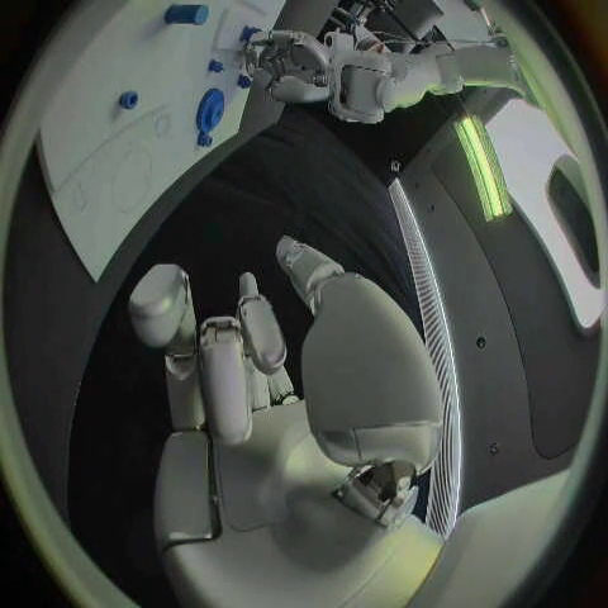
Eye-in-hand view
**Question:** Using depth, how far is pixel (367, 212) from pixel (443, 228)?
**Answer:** ~92.7 cm

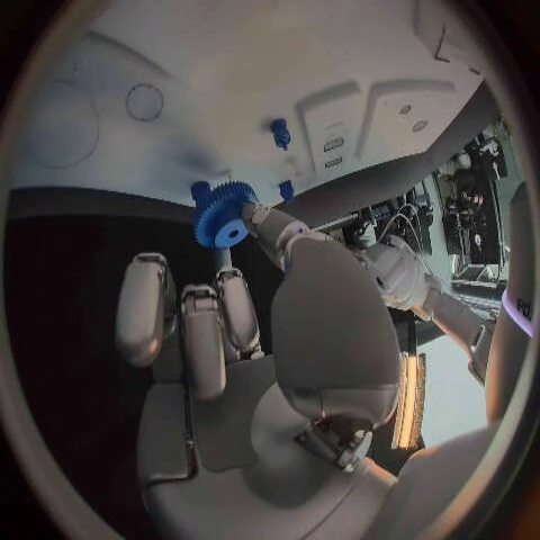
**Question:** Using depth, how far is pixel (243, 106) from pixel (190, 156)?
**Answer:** ~5.9 cm

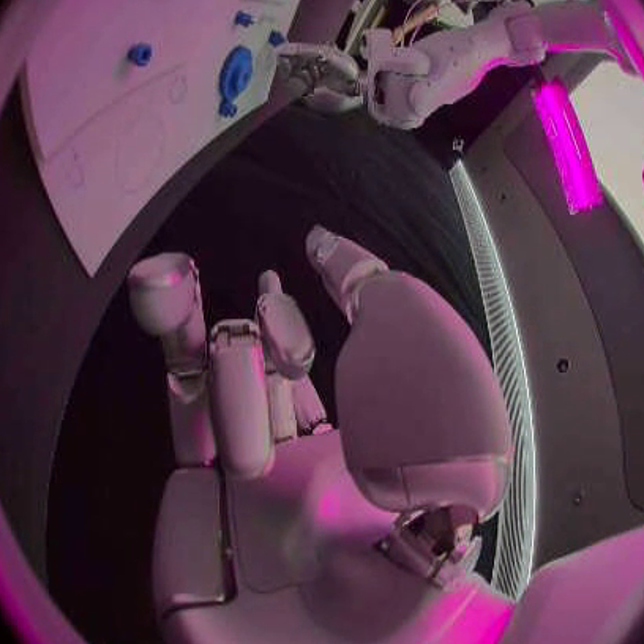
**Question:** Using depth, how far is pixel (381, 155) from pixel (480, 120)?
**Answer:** ~202.4 cm

